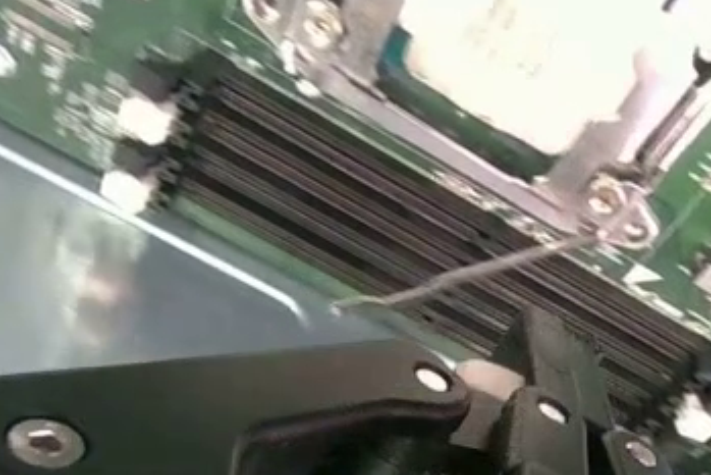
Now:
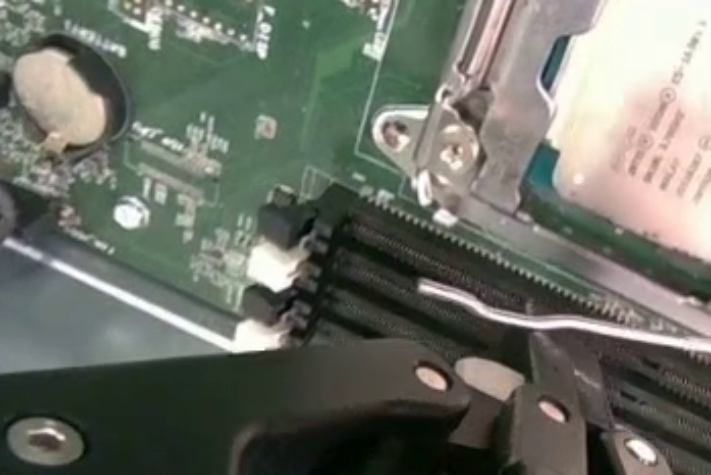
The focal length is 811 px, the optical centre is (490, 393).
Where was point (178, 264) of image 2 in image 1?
[43, 115]
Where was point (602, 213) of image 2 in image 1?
[446, 95]
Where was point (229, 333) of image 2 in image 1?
[94, 188]
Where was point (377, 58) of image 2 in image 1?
out of view
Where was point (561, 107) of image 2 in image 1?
out of view
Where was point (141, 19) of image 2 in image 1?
out of view
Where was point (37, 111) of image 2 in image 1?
out of view
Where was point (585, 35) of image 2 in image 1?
out of view
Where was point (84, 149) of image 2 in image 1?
out of view
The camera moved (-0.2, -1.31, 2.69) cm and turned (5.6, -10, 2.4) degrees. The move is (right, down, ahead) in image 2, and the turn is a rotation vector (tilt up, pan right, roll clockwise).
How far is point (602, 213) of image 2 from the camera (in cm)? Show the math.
In image 1: (446, 95)
Lens distortion: small
Without the rotation = (446, 95) rotated by (-5.6, 10, -2.4) degrees = (577, 180)
Parallax in y = 180 - 213 = -33 px
Pixels from centre = 180 - 393 = -213 px
Depth = (focal length × move down - pixels from centre × move ahead) / parallax = (811 × (-1.31) - (-213) × 2.69) / (-33) = (-1062.41 - (-572.97)) / (-33) = -489.44 / (-33) = 14.8 cm
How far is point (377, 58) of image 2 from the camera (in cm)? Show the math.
In image 1: out of view, so can't triangulate
Depth ≈ 14.6 cm
